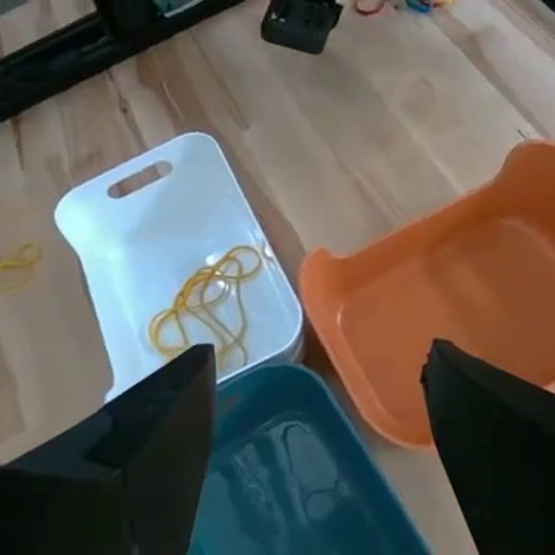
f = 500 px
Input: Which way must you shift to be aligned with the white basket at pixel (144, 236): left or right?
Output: left
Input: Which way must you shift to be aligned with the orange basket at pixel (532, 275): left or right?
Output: right
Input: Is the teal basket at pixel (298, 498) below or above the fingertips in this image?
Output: below
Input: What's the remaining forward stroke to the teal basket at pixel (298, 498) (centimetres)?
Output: 17.3 centimetres
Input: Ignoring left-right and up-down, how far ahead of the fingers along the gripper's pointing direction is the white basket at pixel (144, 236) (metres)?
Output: 0.337 metres
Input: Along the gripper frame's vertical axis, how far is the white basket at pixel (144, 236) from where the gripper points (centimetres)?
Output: down: 6.7 centimetres
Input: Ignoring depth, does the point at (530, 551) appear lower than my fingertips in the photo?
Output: yes
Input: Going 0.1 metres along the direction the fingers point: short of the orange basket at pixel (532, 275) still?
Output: yes
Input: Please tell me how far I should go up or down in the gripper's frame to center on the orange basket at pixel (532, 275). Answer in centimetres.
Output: down: 7.4 centimetres
